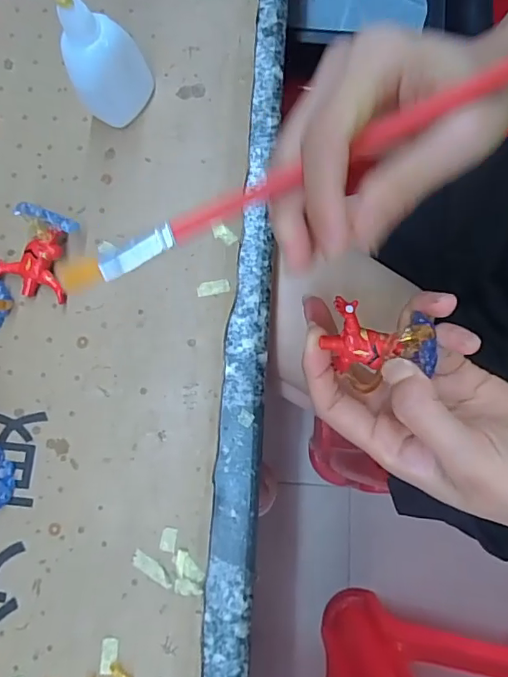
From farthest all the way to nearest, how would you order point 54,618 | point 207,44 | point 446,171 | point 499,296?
point 499,296 → point 207,44 → point 54,618 → point 446,171

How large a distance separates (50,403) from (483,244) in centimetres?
32.8

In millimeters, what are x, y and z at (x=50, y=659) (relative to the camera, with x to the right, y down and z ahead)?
(-102, 158, 270)

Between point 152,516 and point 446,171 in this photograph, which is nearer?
point 446,171

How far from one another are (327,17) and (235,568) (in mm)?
602

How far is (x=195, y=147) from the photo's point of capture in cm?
29.6

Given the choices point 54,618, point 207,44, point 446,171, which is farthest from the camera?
point 207,44

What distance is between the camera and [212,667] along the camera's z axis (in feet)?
0.894

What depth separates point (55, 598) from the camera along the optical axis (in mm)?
272

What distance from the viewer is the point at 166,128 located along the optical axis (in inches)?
11.78

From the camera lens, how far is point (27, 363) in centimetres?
28.8

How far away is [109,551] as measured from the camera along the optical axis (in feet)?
0.896

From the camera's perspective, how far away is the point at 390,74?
0.171 m

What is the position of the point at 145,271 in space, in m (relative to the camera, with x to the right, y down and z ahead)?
(-0.064, -0.041, 0.290)

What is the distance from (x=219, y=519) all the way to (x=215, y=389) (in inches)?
2.70

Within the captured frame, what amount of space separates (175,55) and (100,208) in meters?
0.112

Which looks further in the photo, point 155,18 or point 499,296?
point 499,296

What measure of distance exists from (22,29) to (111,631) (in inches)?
14.46

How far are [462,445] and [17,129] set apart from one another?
0.312 m

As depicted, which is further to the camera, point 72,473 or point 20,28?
point 20,28

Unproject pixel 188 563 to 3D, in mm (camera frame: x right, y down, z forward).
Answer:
(-34, 113, 272)

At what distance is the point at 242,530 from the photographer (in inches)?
11.00

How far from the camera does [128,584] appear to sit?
0.889ft
